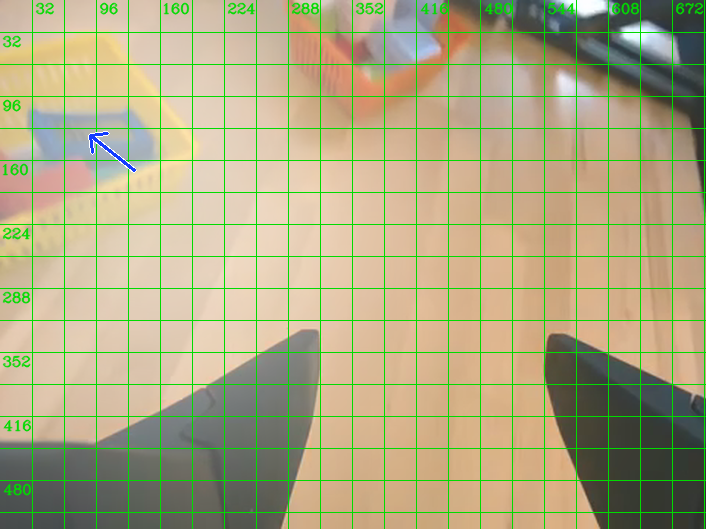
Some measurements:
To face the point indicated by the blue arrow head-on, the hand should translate 7.8 inches to the left and 1.3 inches up.
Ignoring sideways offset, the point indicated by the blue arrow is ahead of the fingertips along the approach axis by 8.3 inches.
